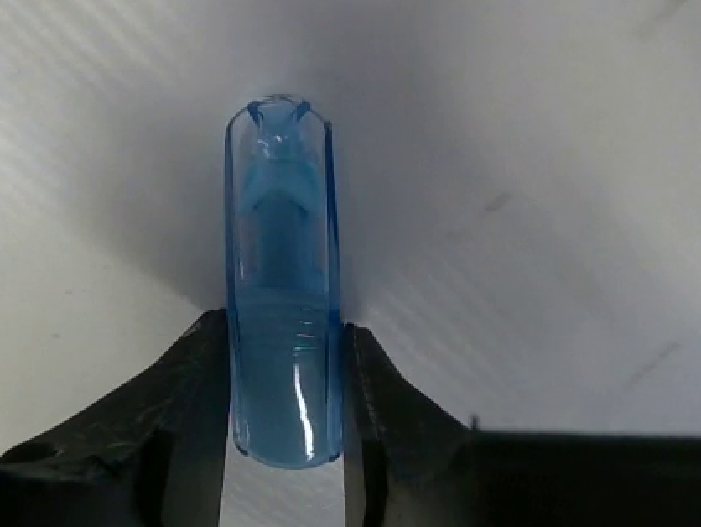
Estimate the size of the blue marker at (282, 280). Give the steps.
Actual span: about 8.4 cm
Edges: (278, 96), (287, 467)
Span in pixels = sqrt((287 - 278)^2 + (467 - 96)^2) = 371 px
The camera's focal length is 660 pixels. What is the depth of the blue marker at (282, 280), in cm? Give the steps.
Distance from the camera = focal length * actual span / span in pixels = 660 * 8.4 / 371 = 14.9 cm
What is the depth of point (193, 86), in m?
0.132
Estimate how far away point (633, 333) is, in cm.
16.3
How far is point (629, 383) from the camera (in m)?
0.169
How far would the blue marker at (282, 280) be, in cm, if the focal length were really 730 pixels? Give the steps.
Distance from the camera = focal length * actual span / span in pixels = 730 * 8.4 / 371 = 16.5 cm
